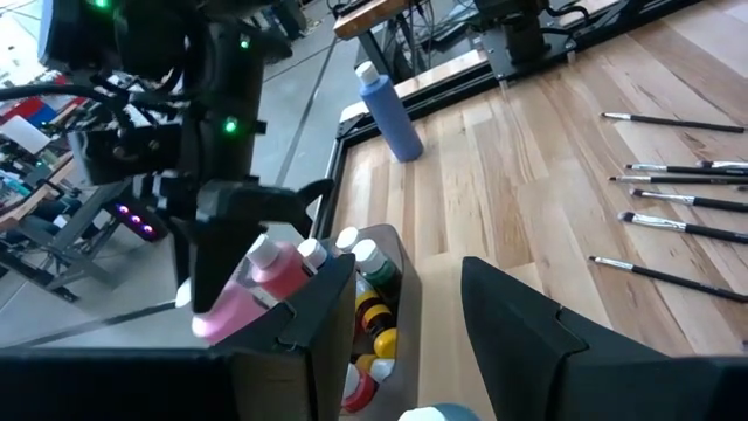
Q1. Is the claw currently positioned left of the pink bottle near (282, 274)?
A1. No.

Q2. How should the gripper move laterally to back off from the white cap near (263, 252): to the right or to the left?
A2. right

